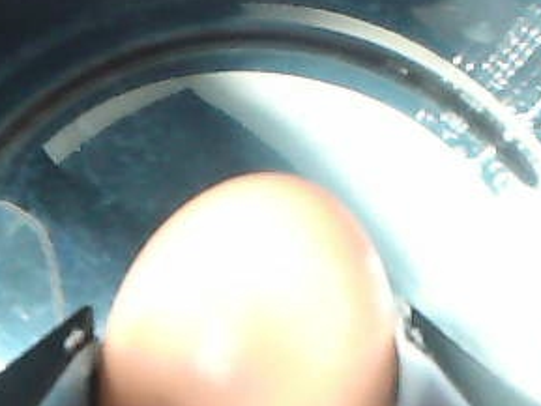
the egg @ 244,363 z-depth: 11.3 cm.
which farther pixel 528,401 or pixel 517,148: Pixel 517,148.
pixel 467,143 distance from lens: 18.2 cm.
estimated depth of pixel 36,244: 18.0 cm.
